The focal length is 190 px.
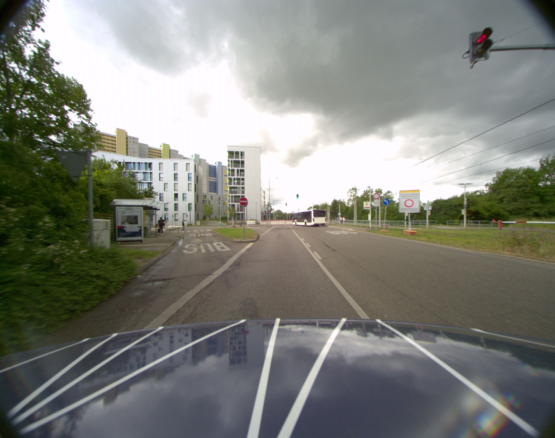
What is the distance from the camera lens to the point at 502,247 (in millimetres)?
7140

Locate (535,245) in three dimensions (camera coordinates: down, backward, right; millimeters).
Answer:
(842, -6626, 8722)

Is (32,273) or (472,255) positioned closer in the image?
(32,273)

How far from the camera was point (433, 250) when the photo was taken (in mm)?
8747

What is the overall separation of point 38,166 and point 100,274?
300cm

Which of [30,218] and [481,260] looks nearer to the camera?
[30,218]

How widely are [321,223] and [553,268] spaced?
26603mm

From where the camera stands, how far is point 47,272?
9.85 feet

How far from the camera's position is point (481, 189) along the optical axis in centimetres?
5027

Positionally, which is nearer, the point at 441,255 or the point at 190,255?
the point at 441,255

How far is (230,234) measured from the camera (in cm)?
1819

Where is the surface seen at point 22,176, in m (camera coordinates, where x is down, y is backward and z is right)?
(-0.95, -4.11, -5.40)

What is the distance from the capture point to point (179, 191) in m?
54.3

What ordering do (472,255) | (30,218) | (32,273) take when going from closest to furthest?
(32,273) → (30,218) → (472,255)

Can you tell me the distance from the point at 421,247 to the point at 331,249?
4448 millimetres

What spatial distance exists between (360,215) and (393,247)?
55093mm

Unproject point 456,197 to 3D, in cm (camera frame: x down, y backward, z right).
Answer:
(-452, -3666, 3342)

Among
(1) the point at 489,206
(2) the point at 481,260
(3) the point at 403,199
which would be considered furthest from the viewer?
(1) the point at 489,206

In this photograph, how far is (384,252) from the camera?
8.67 m

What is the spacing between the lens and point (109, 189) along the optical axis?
13.5 meters

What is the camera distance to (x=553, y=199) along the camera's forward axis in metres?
37.5

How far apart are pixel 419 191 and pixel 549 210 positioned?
47.9m

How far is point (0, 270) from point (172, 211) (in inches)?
2256
